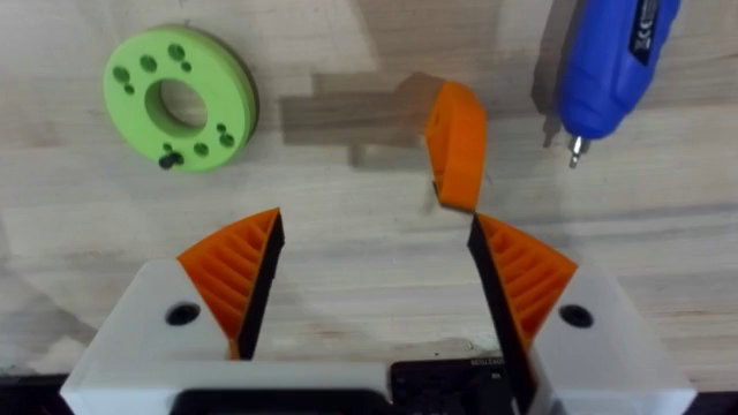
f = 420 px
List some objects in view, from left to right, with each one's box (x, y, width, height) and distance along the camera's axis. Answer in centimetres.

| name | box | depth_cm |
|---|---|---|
| green round disc | [104, 28, 153, 143] | 25.0 |
| orange plastic part | [424, 82, 63, 129] | 22.4 |
| orange plastic part | [477, 214, 100, 134] | 10.1 |
| blue electric screwdriver | [558, 0, 122, 168] | 22.7 |

